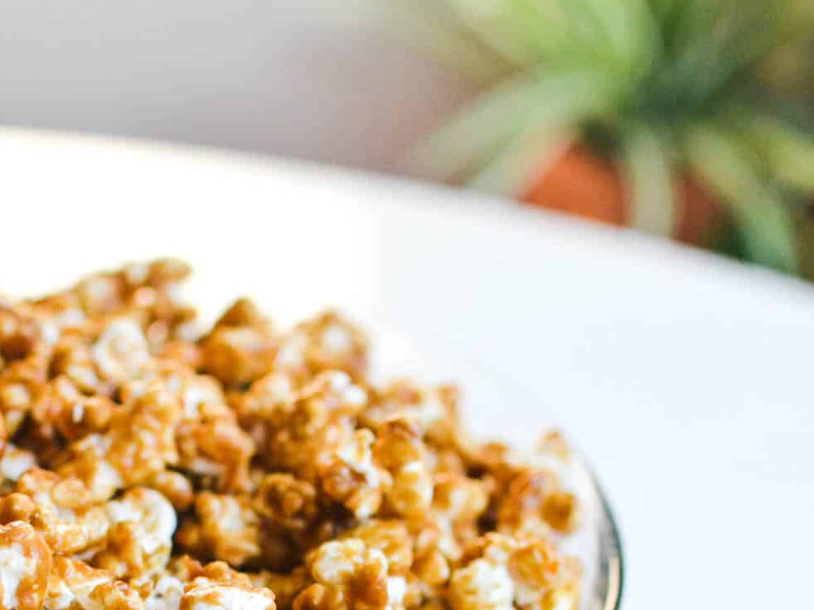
the depth at the terracotta pot, in meters? Roughly is fine.
Answer: 1.6 m
